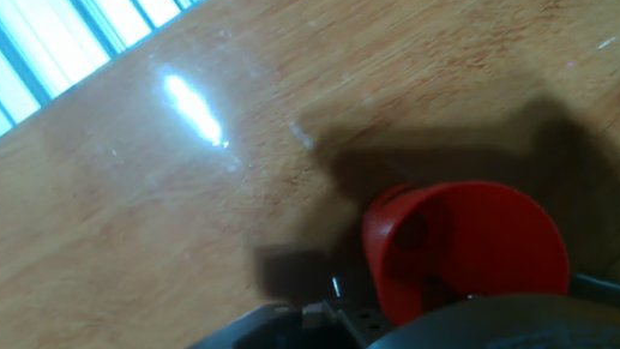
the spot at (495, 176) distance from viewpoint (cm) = 31.0
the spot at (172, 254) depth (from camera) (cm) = 29.5
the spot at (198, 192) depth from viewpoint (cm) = 29.4
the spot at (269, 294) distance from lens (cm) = 30.2
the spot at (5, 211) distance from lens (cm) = 28.6
